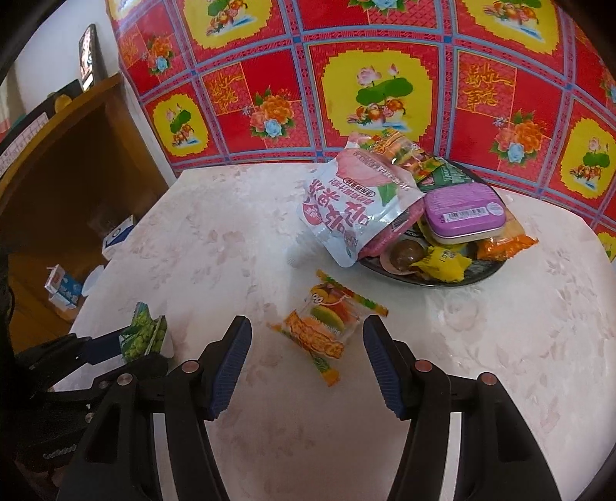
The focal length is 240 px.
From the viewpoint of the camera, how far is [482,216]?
0.118 meters

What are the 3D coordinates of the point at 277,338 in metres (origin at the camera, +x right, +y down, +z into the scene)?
(-0.020, 0.052, 0.145)

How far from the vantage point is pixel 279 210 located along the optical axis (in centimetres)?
22.5

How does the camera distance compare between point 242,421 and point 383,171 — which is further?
point 383,171

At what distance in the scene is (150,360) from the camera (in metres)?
0.112

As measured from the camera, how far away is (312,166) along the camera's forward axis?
26.8 centimetres

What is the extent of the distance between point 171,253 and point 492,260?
0.285 m

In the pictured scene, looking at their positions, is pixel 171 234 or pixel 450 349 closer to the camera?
pixel 450 349

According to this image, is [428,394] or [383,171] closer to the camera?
[428,394]

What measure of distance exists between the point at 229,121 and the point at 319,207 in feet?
0.724

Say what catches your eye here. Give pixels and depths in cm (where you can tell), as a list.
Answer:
- pink-and-white spout pouch (354,204): 14.1 cm
- orange gummy packet (327,328): 12.4 cm
- dark plate (476,272): 13.1 cm
- brown wooden shelf (69,162)
- purple tin (464,214): 12.5 cm

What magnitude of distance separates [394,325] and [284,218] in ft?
0.442

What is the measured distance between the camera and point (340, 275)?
0.549 ft

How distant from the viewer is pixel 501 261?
0.124 metres

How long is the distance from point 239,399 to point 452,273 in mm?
146

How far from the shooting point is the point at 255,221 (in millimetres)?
221

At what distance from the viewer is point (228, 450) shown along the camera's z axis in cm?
10.1

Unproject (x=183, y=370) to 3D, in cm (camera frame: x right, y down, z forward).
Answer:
(-4.6, 4.1, 7.0)
